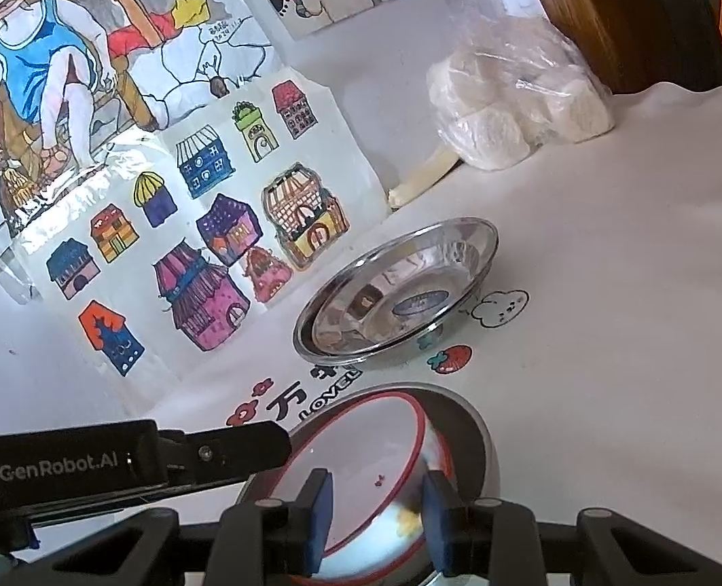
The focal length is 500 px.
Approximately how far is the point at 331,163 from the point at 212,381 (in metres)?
0.270

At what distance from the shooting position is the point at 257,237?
525 millimetres

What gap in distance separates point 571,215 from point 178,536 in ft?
1.277

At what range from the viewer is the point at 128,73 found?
434 millimetres

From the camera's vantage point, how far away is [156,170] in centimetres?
46.2

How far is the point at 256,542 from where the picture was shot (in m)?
0.074

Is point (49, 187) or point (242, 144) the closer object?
point (49, 187)

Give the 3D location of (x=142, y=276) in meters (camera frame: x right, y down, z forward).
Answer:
(-0.219, -0.021, 0.472)

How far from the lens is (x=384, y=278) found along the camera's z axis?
1.383ft

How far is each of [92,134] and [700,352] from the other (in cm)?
51.8

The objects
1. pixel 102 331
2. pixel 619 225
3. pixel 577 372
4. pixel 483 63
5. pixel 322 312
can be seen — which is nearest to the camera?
pixel 577 372

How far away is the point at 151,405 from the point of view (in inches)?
19.30

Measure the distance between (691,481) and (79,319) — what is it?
50.5 cm

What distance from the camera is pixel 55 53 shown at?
15.35 inches

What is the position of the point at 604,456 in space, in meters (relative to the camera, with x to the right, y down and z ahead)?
(0.110, 0.071, 0.199)

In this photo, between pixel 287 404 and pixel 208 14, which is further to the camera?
pixel 208 14

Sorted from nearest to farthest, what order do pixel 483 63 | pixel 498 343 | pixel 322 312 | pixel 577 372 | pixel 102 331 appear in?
1. pixel 577 372
2. pixel 498 343
3. pixel 322 312
4. pixel 102 331
5. pixel 483 63

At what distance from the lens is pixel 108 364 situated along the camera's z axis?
18.23 inches

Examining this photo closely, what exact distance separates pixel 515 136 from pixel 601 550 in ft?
1.753

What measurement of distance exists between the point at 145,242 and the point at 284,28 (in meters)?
0.277

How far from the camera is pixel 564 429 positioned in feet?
0.735

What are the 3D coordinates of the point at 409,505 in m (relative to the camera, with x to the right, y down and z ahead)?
(0.014, 0.059, 0.132)

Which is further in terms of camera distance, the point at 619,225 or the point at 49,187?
the point at 49,187
